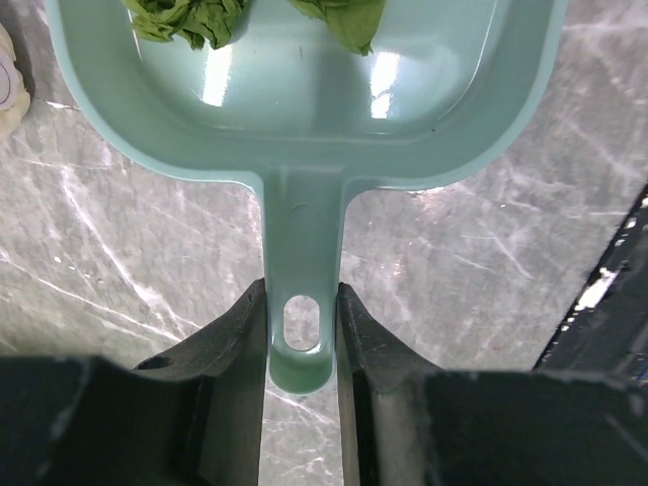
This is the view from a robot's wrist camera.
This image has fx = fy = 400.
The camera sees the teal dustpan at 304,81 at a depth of 14 cm.
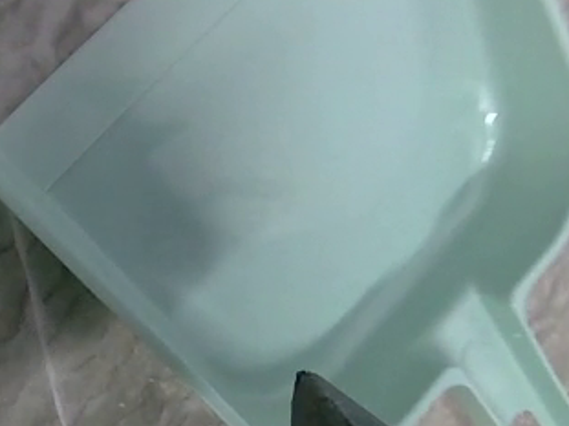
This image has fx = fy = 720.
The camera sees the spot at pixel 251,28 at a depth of 18 cm.
